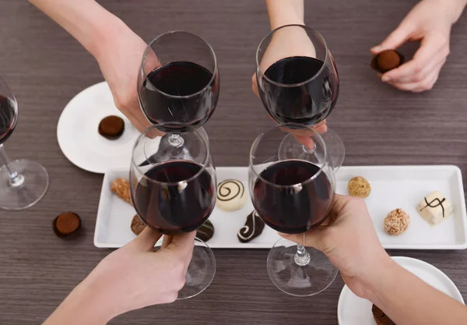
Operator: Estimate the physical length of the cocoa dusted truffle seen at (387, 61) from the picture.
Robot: 4.0cm
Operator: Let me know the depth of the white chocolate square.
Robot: 89.4cm
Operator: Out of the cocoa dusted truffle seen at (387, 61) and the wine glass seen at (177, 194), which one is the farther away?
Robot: the cocoa dusted truffle
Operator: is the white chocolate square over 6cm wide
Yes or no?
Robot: no
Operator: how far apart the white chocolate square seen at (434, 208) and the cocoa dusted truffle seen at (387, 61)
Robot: 19.7cm
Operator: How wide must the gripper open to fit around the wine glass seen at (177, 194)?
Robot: 7.9cm
